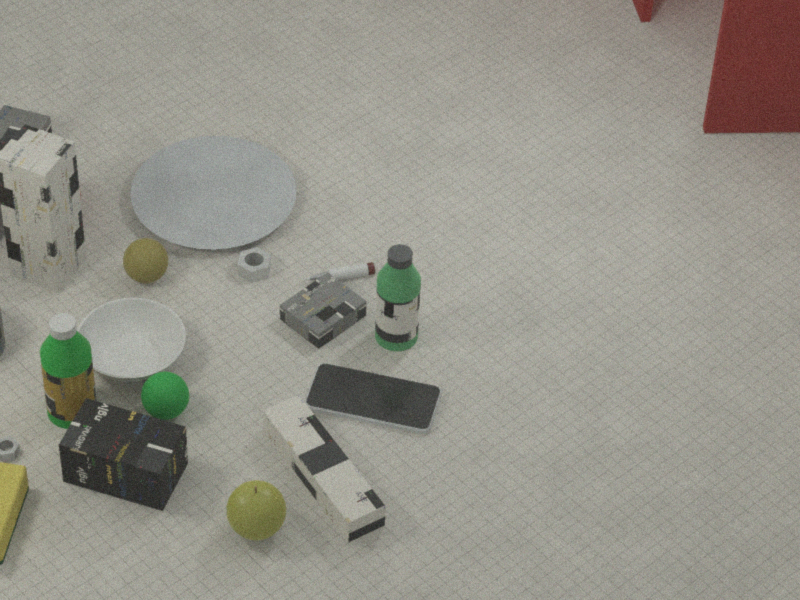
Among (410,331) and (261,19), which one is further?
(261,19)

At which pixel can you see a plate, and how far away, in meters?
[213, 192], 2.895 meters

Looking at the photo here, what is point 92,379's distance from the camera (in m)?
2.583

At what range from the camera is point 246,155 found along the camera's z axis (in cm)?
293.6

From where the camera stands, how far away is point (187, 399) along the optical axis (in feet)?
8.556

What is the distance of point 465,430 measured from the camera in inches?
103.56

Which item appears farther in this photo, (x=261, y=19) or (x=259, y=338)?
(x=261, y=19)

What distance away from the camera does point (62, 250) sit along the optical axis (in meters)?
2.733

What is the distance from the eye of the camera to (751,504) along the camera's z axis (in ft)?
8.419

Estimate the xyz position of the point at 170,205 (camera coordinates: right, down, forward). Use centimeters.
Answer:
(-29.7, -12.2, 287.5)

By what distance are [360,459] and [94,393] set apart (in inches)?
12.65

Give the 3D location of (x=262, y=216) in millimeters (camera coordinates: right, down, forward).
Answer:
(-177, -107, 2858)

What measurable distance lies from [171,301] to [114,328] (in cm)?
8.8

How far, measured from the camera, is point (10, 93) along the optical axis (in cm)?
302.3

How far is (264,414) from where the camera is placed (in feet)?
8.512

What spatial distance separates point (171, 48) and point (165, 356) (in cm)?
59.0

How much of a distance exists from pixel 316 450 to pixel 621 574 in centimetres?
37.5

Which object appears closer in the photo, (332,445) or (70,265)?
(332,445)
